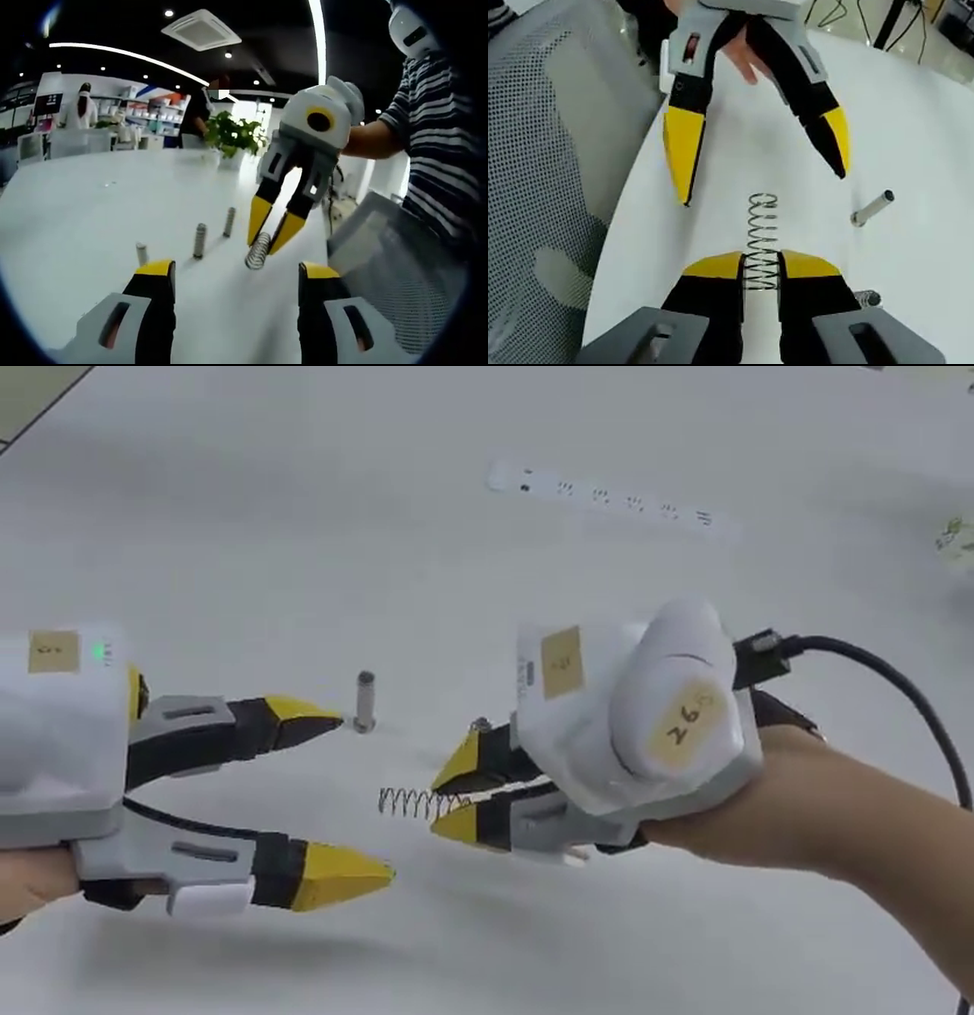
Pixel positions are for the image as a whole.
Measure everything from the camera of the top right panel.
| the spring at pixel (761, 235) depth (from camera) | 21.2 cm |
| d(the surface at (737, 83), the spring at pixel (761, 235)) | 20.1 cm |
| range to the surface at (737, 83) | 30.6 cm |
